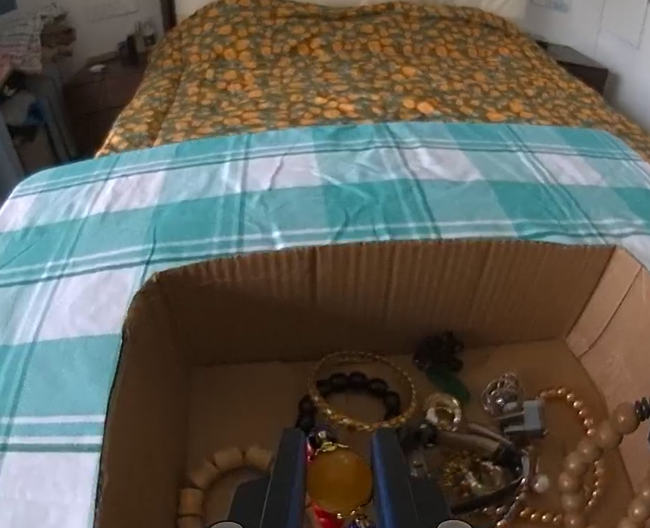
**Question:** Order the worktop at pixel x=51, y=307 and the bed at pixel x=362, y=50 by distance to the camera: which is closest?
[A] the worktop [B] the bed
**Answer:** [A] the worktop

**Question:** Does the gap between the lens and the spot at x=101, y=361 exceed 690 millimetres?
[A] Yes [B] No
**Answer:** [B] No

**Question:** Do you think the spot at x=334, y=462 or the spot at x=332, y=351 is closer to the camera?
[A] the spot at x=332, y=351 [B] the spot at x=334, y=462
**Answer:** [B] the spot at x=334, y=462

**Question:** Let me know the depth of the spot at x=325, y=35.
[A] 1733 millimetres [B] 489 millimetres [C] 746 millimetres [D] 1137 millimetres
**Answer:** [A] 1733 millimetres

**Question:** What's the length of the vector from the bed at pixel x=362, y=50 to the worktop at pixel x=51, y=307?
[A] 3621 millimetres [B] 351 millimetres [C] 764 millimetres [D] 1663 millimetres
**Answer:** [D] 1663 millimetres

